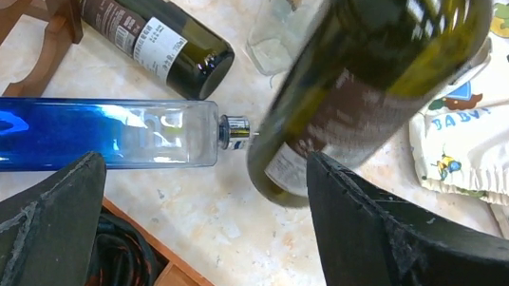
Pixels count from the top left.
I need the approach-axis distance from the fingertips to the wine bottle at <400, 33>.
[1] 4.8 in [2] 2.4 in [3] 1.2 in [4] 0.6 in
2

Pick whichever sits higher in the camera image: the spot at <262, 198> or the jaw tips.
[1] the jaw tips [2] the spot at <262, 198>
1

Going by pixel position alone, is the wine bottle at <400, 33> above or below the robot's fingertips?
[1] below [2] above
2

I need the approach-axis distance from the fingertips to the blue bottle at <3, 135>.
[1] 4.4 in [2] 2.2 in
1

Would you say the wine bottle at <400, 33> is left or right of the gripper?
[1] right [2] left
1

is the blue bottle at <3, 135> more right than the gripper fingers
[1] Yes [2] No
2

